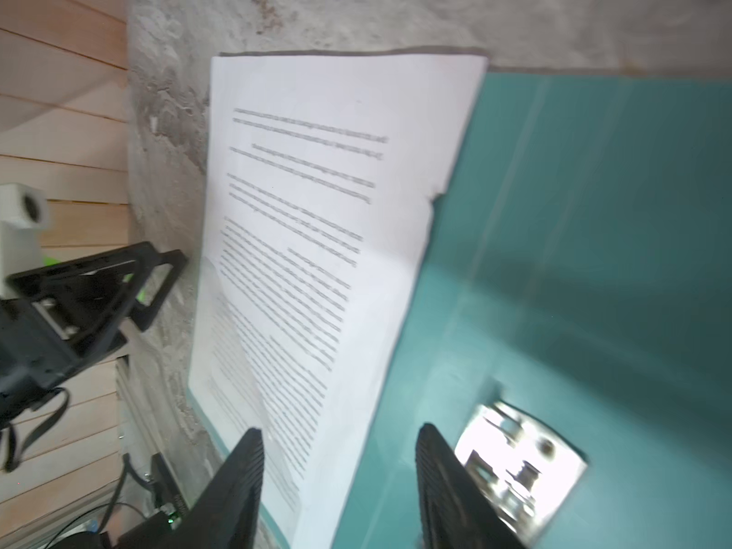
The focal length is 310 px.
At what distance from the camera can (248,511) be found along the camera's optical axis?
7.3 cm

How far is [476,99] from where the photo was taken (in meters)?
0.119

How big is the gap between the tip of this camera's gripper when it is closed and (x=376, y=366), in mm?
69

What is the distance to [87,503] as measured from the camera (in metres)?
0.566

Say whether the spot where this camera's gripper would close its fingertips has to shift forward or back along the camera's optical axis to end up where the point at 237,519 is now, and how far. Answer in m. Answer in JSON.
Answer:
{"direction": "back", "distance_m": 0.030}

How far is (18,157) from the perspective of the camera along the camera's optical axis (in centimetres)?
35.2

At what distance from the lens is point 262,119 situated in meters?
0.199

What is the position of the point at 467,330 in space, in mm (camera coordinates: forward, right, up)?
(130, 40, -21)

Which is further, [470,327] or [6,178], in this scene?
[6,178]

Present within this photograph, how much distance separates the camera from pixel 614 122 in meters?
0.098

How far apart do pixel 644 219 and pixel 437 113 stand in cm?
7.6

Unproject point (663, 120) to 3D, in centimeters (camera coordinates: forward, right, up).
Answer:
(9.3, 8.0, 4.0)

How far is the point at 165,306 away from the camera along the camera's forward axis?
0.344 m

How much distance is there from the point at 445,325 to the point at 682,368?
0.222 feet

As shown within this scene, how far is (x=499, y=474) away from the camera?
0.129 meters

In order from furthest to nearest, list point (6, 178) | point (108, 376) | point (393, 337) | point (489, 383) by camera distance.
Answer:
point (108, 376) > point (6, 178) > point (393, 337) > point (489, 383)

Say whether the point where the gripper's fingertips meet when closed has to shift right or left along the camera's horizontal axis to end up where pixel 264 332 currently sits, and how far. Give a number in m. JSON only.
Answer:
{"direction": "left", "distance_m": 0.065}

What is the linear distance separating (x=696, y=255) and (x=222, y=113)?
0.876ft

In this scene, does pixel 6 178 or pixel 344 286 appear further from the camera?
pixel 6 178

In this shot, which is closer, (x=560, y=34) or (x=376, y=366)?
(x=560, y=34)

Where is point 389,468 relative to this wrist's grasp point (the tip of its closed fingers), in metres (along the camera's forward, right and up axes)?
(0.067, 0.023, -0.045)

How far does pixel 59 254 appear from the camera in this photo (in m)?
0.418

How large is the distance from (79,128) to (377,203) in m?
0.502

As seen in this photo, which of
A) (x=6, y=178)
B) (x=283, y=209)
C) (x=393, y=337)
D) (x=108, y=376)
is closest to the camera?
(x=393, y=337)

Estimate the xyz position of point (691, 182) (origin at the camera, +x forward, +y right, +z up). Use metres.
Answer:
(0.091, 0.085, 0.023)

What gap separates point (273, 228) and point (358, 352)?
9.7cm

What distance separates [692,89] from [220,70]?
261 millimetres
